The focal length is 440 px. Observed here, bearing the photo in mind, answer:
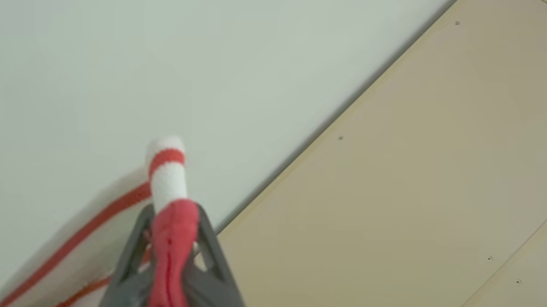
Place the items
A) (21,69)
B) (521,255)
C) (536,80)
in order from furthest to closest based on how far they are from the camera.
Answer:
1. (536,80)
2. (521,255)
3. (21,69)

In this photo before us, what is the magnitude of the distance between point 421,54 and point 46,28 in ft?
2.596

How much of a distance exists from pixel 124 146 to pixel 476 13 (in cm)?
79.8

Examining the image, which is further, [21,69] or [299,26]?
[299,26]

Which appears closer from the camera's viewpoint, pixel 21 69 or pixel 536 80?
pixel 21 69

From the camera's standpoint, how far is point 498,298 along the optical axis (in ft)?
2.580

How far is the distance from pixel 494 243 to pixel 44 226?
771mm

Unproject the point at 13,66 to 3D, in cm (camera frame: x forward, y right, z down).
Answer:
(44.5, -28.8, -10.2)

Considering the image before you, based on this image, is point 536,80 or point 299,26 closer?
point 299,26

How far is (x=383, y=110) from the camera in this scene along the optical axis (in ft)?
3.193

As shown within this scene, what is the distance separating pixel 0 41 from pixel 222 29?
1.153 ft

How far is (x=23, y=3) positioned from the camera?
415mm

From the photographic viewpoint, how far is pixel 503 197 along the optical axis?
877 mm

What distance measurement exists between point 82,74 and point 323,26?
0.502m

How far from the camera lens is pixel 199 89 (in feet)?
2.452

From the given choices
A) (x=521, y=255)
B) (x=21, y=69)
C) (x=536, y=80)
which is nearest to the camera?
(x=21, y=69)

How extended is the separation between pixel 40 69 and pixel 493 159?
0.804 meters

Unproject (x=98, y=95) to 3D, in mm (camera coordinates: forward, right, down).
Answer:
(576, -239, -84)

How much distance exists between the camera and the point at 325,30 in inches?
35.33

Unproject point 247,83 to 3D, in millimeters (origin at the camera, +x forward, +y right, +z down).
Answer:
(840, -50, -129)

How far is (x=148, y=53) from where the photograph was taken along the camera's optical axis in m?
0.602

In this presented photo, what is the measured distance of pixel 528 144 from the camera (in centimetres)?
92.4

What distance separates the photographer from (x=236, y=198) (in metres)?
0.878
